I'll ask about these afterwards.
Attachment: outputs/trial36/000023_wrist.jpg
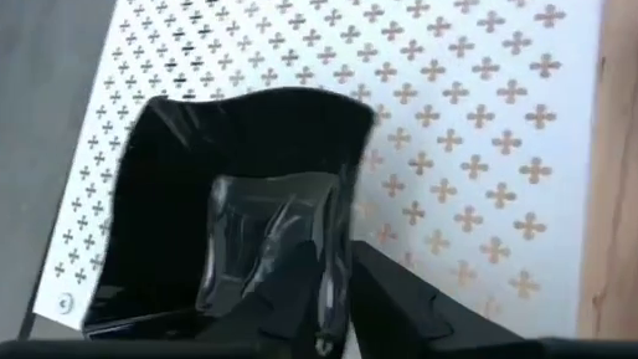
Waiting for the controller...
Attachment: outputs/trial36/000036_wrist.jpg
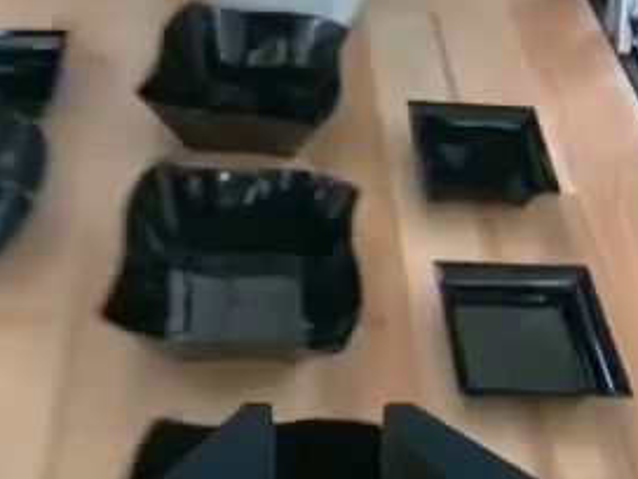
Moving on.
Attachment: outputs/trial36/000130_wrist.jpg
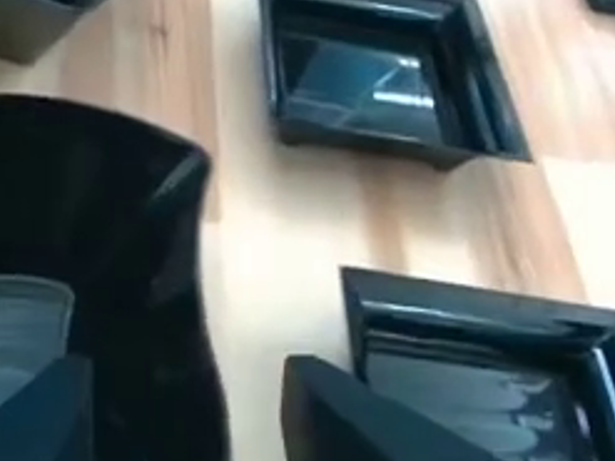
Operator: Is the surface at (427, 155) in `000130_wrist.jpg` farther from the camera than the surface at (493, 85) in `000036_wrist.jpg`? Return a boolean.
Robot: False
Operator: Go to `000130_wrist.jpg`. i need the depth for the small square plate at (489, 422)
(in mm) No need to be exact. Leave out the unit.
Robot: 167
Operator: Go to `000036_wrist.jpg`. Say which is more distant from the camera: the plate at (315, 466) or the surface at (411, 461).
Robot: plate at (315, 466)
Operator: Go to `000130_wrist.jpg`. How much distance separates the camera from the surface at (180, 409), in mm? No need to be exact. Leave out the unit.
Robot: 110
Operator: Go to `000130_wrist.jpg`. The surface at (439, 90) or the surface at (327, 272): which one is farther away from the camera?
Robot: surface at (439, 90)
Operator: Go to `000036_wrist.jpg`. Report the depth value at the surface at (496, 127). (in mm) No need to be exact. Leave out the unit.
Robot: 377
